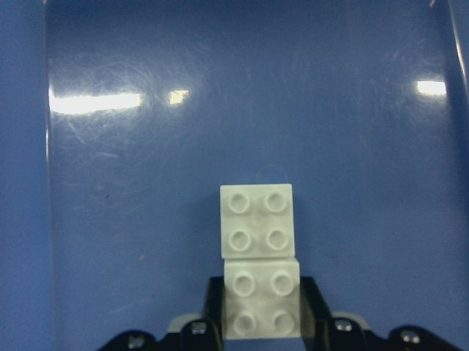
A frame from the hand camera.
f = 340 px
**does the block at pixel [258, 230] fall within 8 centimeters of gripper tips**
yes

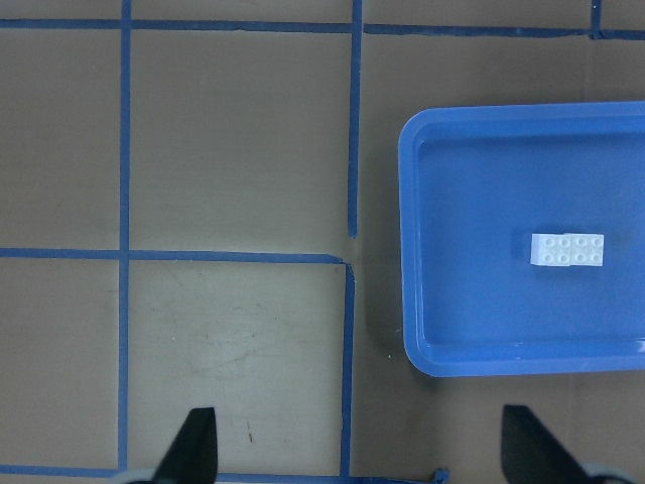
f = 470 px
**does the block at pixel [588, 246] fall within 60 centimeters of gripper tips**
yes

